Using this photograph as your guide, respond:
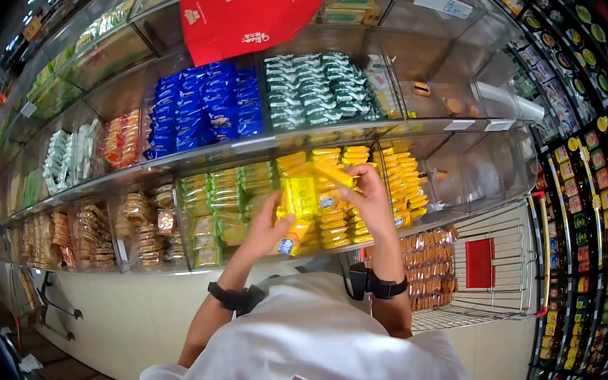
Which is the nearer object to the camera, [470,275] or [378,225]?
[378,225]

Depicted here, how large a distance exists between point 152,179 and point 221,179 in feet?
0.794

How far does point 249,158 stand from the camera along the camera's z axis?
0.621 meters

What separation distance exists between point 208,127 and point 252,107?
0.402ft

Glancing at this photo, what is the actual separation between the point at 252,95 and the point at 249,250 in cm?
38.1

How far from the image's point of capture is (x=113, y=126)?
0.533 m

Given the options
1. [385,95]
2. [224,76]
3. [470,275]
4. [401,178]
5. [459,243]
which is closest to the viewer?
[224,76]

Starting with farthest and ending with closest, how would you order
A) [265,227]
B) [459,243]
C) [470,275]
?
[459,243], [470,275], [265,227]

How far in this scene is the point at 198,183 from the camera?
0.609 meters

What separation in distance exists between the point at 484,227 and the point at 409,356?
2.902 ft

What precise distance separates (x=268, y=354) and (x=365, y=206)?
248 millimetres

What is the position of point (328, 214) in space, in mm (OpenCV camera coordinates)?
(67, 65, 610)

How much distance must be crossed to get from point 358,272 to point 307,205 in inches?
5.80

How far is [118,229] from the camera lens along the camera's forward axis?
659 mm

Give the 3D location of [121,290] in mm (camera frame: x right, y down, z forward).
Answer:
(-1220, 658, 1034)

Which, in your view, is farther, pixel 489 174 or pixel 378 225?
pixel 489 174

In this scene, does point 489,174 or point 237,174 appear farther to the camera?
point 489,174

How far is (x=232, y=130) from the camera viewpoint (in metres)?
0.507

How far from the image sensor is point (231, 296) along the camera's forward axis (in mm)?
339

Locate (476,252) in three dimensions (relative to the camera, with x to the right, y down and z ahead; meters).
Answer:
(0.754, 0.272, 0.763)

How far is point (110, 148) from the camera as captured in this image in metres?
0.513

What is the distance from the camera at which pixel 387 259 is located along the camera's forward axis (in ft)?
1.112

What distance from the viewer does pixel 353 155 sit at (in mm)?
616
